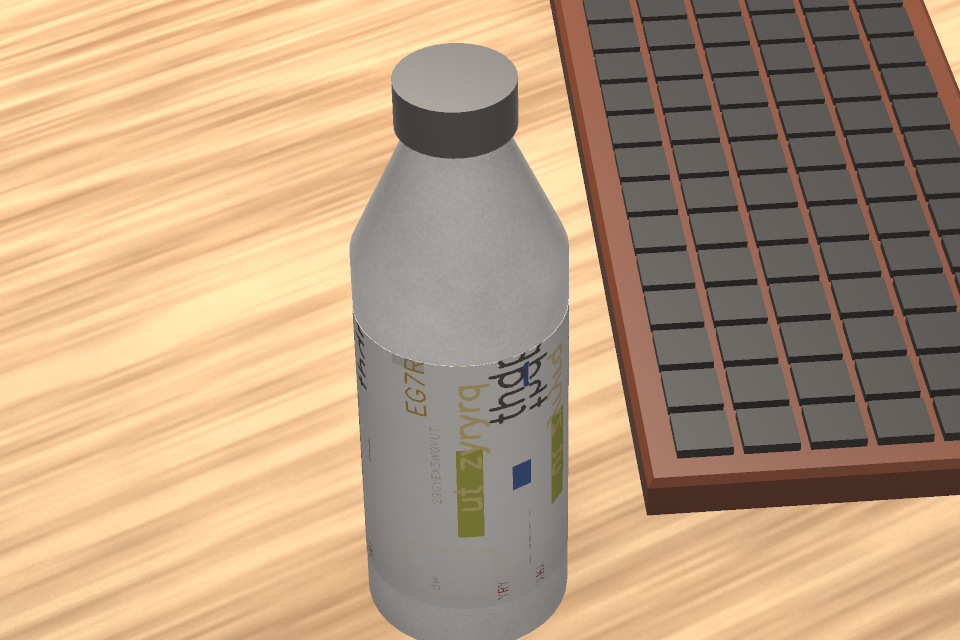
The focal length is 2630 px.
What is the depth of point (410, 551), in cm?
68.3
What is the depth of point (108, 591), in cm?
71.9
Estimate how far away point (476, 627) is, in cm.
69.5
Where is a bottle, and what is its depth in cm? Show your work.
Pixel: (462, 360)
Edges: (354, 341), (568, 341)
Apparent size = 568 − 354 = 214 px
Physical size ≈ 5.3 cm
Depth = focal length × physical size / apparent size = 2630 × 5.3 / 214 = 65.1 cm
